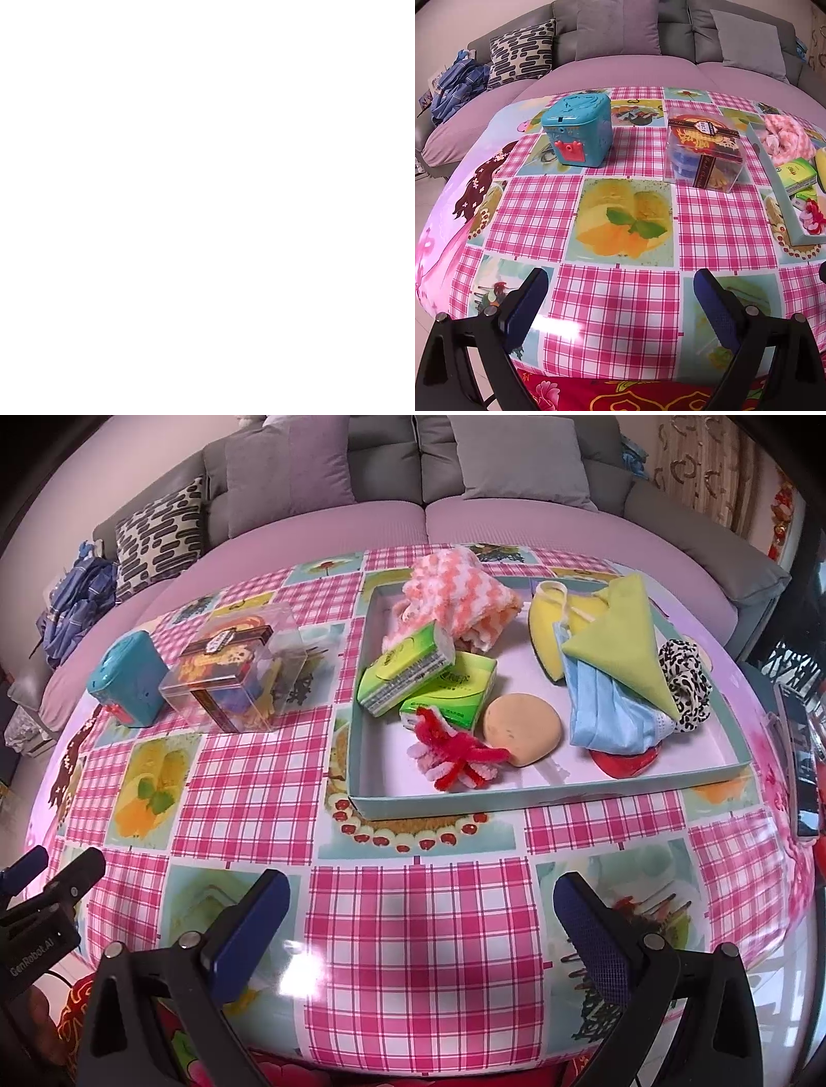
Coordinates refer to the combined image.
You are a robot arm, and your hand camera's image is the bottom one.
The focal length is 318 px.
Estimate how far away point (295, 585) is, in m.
0.357
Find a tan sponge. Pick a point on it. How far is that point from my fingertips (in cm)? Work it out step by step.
Where the fingertips would meet: at (421, 867), depth: about 12.9 cm
Tan sponge: at (522, 730), depth: about 18.3 cm
Forward = object depth - fingertip depth = 18.3 - 12.9 = 5.4 cm
Right of the fingertips: about 6.1 cm
Down from the fingertips: about -6.6 cm
Total distance = sqrt(forward^2 + right^2 + down^2) = sqrt(5.4^2 + 6.1^2 + (-6.6)^2) = 10.5 cm
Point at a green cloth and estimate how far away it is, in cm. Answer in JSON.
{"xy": [620, 637], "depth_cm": 15.1}
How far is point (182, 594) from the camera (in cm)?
48.8
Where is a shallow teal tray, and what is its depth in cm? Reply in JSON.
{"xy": [547, 800], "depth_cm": 16.9}
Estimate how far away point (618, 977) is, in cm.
5.8
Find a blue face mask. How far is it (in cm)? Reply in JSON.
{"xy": [609, 715], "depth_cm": 15.9}
